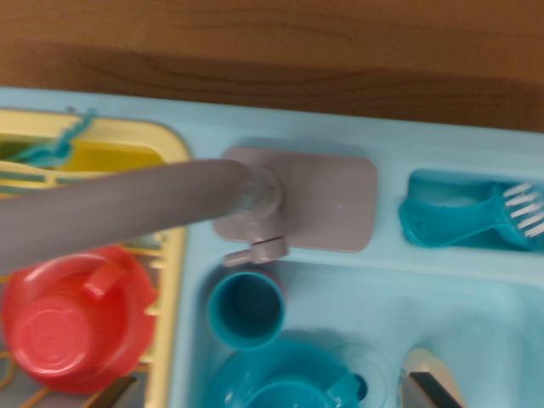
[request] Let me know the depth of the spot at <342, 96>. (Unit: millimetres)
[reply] 376mm
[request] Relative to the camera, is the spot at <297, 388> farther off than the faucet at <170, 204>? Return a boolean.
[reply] true
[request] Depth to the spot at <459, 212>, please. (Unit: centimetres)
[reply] 28.8cm
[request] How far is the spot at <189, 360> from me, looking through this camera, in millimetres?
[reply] 285mm
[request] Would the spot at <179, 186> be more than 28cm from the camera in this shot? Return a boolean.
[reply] false
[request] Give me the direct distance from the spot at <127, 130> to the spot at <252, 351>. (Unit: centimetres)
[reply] 15.9cm
